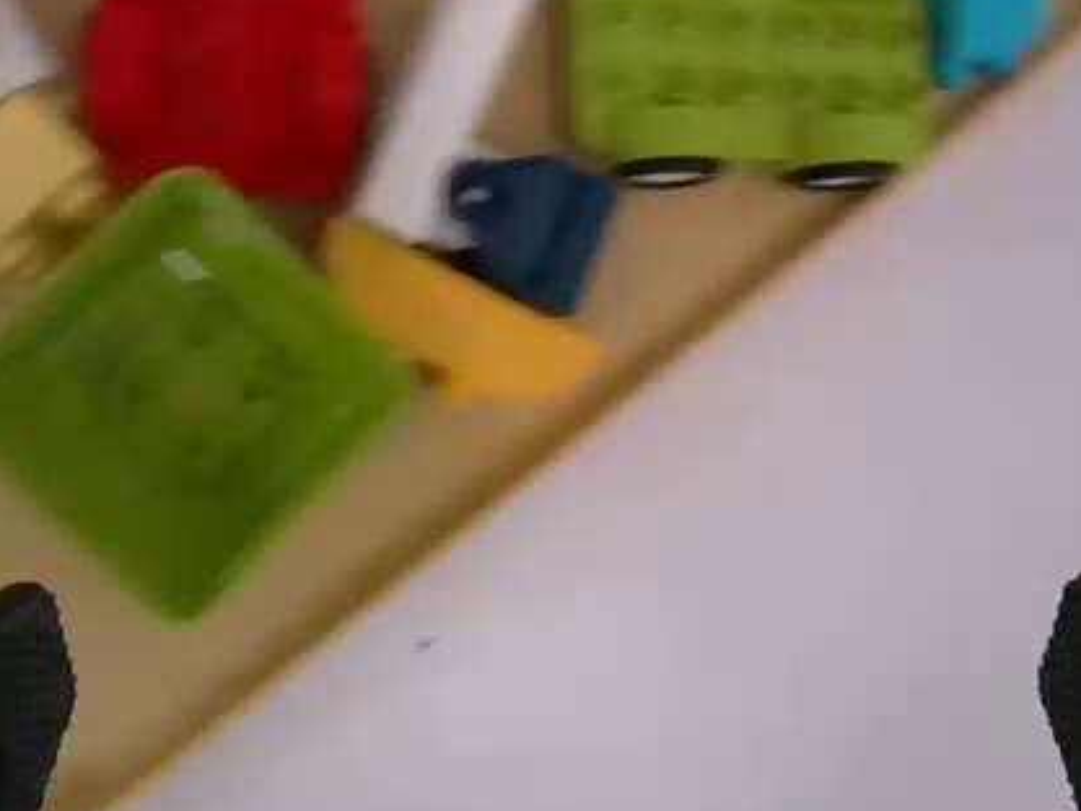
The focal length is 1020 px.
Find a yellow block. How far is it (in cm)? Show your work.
Position in the image: (491, 348)
Endpoints: (325, 268), (563, 389)
Size in the image = √((563 - 325)² + (389 - 268)²) = 267 px
True size ≈ 5.7 cm
Distance from the camera = focal length × true size / size in the image = 1020 × 5.7 / 267 = 21.8 cm
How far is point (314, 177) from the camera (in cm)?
22.5
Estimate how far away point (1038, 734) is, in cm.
28.6
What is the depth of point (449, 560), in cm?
24.7
